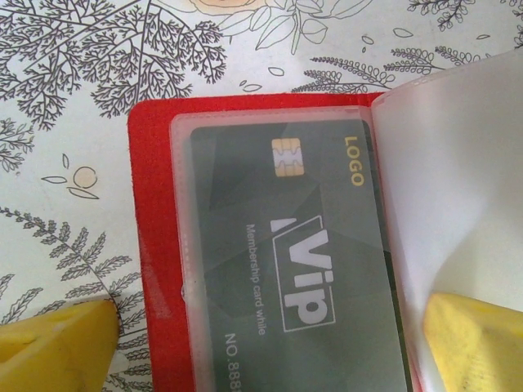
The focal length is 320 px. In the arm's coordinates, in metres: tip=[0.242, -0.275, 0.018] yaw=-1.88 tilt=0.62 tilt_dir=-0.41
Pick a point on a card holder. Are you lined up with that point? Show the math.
Card holder: pixel (155, 245)
Where the gripper would land if lowered vertically: (270, 312)
Offset right in the image ≈ -0.035 m
Offset up in the image ≈ 0.020 m
Image right, in the arm's axes = (cos(yaw), sin(yaw)) = (cos(-1.88), sin(-1.88)) = (-0.304, -0.953)
Image up, in the arm's axes = (-sin(yaw), cos(yaw)) = (0.953, -0.304)
Move = offset right * image right + offset up * image up = -0.035 * (-0.304, -0.953) + 0.020 * (0.953, -0.304) = (0.030, 0.027) m
New position = tip + move = (0.242, -0.275) + (0.030, 0.027) = (0.272, -0.248) m
Distance to move = sqrt(0.030^2 + 0.027^2) = 0.040 m
Lined up (within 0.02 m)? 0.040 >= 0.02, so no
